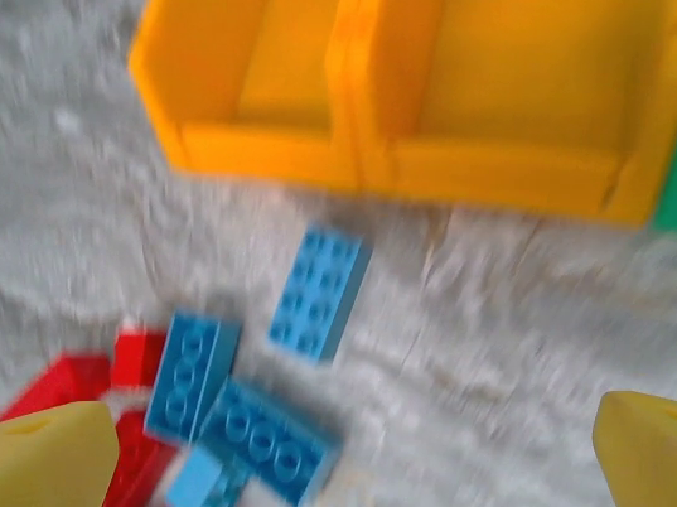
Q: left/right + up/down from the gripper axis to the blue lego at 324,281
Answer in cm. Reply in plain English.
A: Move the gripper 1.3 cm left and 5.4 cm down.
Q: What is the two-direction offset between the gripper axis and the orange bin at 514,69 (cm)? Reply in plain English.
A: Slide 8.4 cm right and 4.1 cm up.
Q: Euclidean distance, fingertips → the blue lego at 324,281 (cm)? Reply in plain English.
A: The gap is 15.3 cm.
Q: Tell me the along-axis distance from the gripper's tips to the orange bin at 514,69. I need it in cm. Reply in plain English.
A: Approx. 19.4 cm.
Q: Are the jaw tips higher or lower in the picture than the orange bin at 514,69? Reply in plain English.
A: In the picture, the jaw tips appear lower than the orange bin at 514,69.
